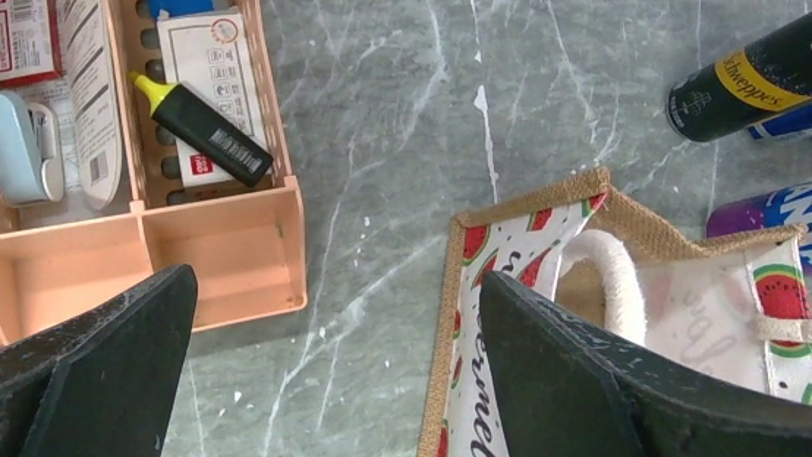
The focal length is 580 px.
fingertips to the purple can located at [787, 205] under 800 millimeters?
(a) Yes
(b) No
a
Is it a move to the right to line the TCP up with the black can located at [761, 81]?
(a) Yes
(b) No
a
After a 500 millimeters push forward along its pointing axis, is the end effector still shy of the black can located at [761, 81]?
(a) No
(b) Yes
a
